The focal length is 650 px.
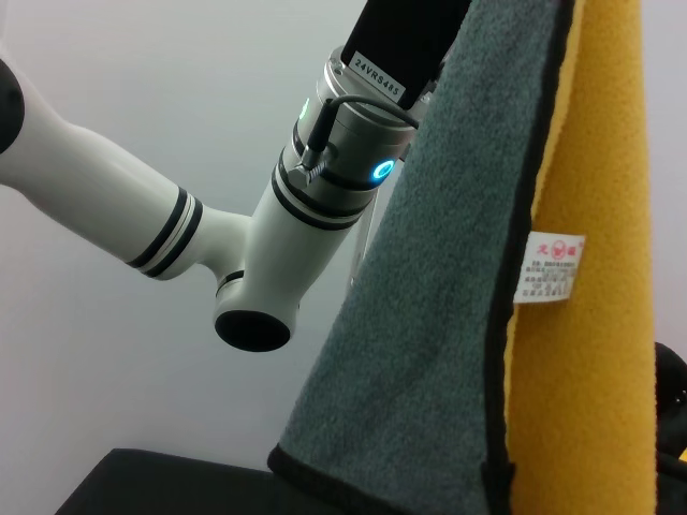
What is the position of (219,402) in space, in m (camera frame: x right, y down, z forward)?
(-0.124, 0.135, 0.616)

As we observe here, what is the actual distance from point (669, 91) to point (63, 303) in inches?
22.80

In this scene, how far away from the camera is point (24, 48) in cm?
55.5

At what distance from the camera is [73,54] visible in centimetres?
55.8

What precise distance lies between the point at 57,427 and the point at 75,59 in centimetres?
33.2

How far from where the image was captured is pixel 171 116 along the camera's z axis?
0.571 metres

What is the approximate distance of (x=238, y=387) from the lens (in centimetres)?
61.5

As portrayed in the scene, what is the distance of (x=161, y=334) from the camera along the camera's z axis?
60.2 cm

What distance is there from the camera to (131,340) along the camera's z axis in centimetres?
60.1

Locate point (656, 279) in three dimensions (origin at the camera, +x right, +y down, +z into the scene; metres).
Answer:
(0.290, 0.019, 0.621)

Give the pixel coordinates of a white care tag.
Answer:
(550,269)

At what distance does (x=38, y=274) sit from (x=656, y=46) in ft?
1.932

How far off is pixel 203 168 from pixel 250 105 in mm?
70

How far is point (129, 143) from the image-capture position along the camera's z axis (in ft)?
1.875

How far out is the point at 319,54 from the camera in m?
0.571
